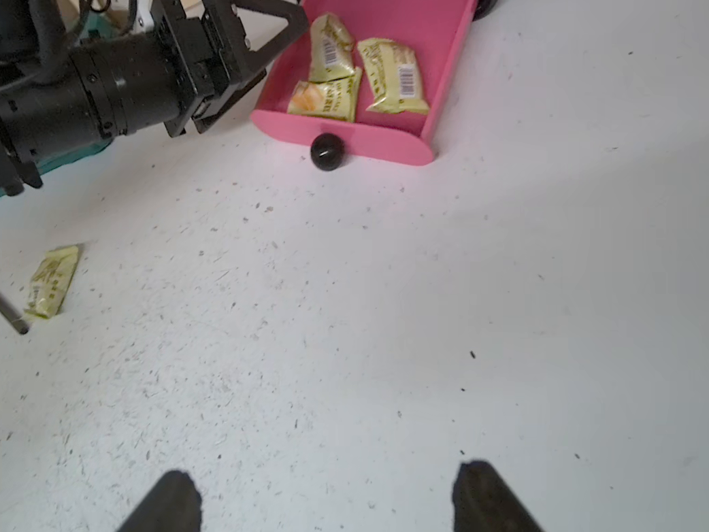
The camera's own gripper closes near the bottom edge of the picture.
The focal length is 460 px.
Q: Test item: indicate whether the bottom drawer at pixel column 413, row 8 is located left or right of the gripper.
A: Right
Q: How far past the fingertips, in the pointing direction, is the bottom drawer?
A: About 16.1 inches
Q: vertical gripper-frame offset to the bottom drawer?
A: 3.0 inches up
